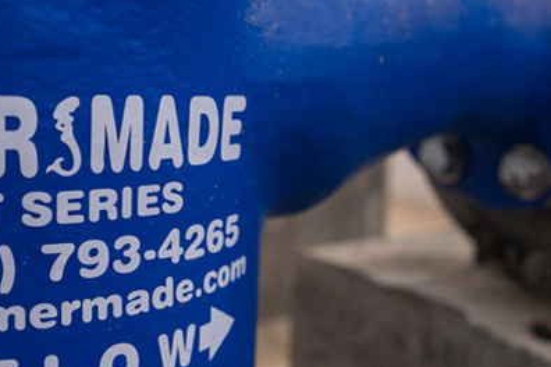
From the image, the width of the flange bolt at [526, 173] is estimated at 0.038 m.
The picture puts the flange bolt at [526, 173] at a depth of 0.682 m.
